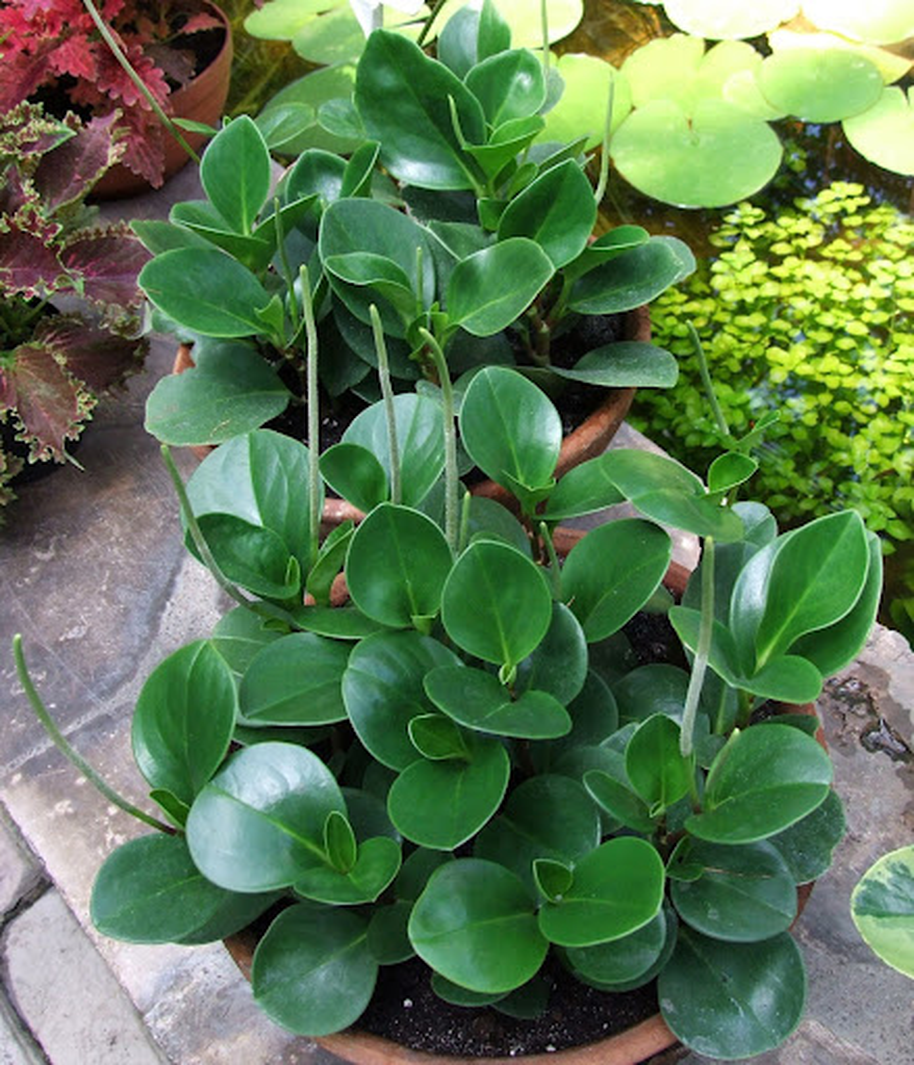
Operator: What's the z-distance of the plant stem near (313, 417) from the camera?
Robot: ~76.0 centimeters
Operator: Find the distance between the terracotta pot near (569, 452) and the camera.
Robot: ~92.3 centimeters
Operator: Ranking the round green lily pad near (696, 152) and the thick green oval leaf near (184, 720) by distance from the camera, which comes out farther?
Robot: the round green lily pad
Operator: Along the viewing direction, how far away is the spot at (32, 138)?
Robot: ~108.3 centimeters
